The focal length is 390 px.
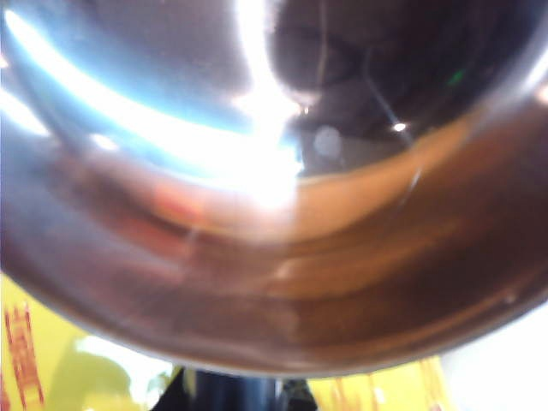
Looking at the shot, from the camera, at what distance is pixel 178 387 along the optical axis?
0.264ft
